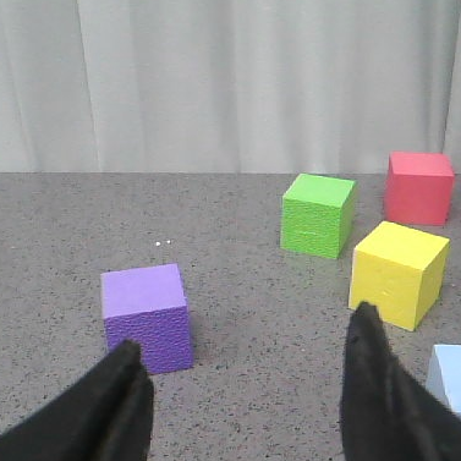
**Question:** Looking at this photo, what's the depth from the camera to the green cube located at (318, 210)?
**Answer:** Approximately 0.581 metres

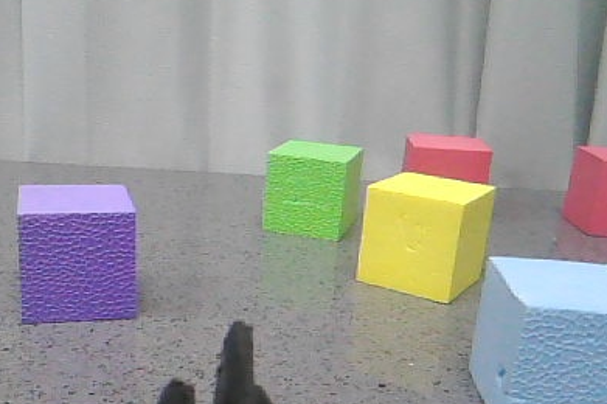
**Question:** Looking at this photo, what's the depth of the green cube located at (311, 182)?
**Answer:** Approximately 0.556 metres

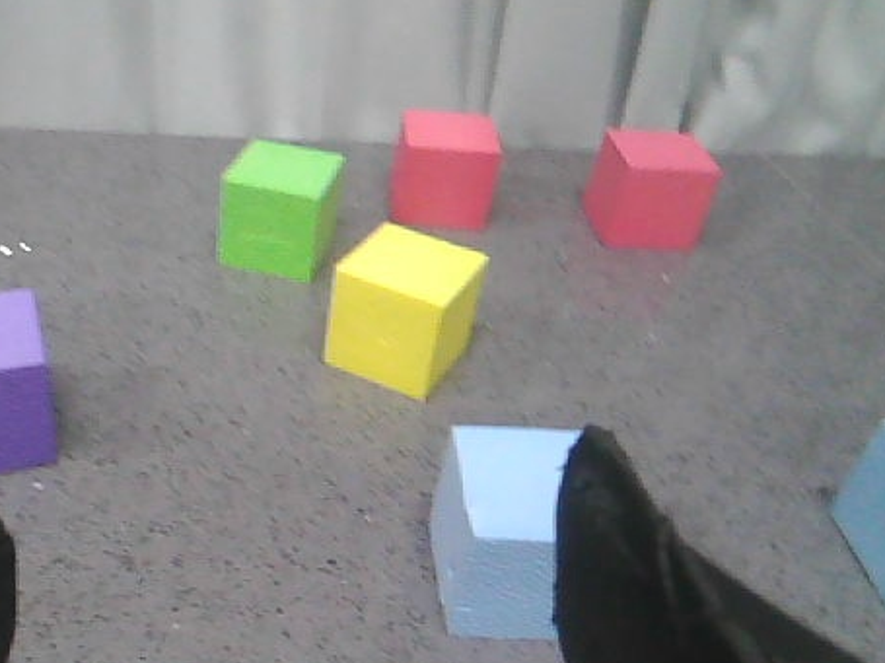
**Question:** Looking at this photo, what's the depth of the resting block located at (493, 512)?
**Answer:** Approximately 0.356 metres

